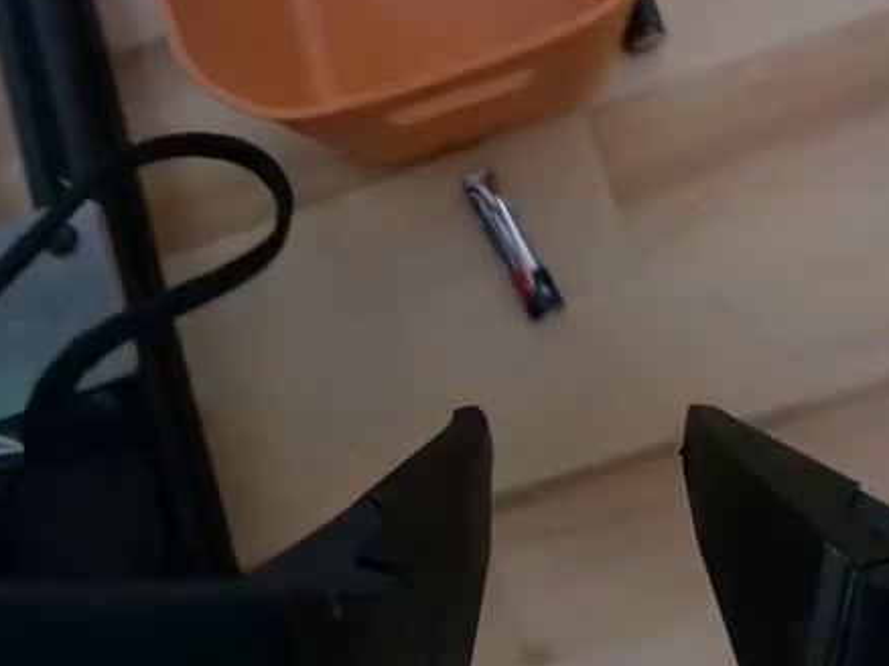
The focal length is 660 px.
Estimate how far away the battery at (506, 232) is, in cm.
18.7
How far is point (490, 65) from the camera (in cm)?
13.1
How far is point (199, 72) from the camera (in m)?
0.132
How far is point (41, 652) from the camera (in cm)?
3.7
